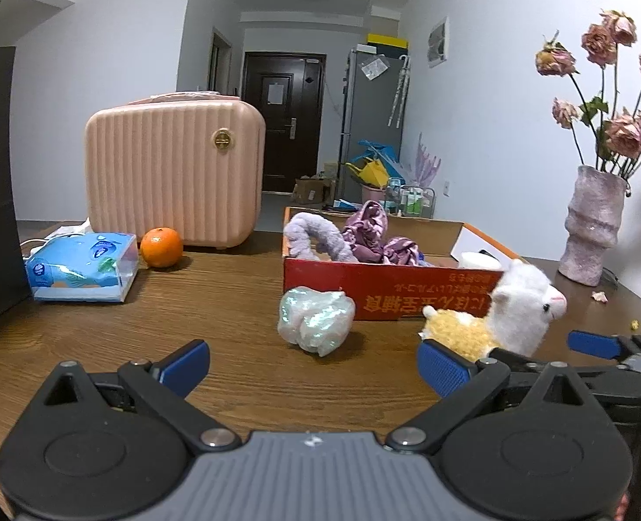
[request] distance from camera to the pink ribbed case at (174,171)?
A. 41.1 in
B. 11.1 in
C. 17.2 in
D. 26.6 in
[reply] C
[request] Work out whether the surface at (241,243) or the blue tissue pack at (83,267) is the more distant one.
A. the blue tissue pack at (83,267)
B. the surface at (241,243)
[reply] B
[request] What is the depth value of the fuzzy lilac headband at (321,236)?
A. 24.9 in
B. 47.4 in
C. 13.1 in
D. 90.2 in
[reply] C
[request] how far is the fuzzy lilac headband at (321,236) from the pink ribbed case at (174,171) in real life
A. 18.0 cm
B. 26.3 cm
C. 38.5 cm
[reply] B
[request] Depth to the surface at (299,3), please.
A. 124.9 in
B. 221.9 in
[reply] A
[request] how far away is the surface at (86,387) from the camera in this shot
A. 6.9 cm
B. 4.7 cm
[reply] A
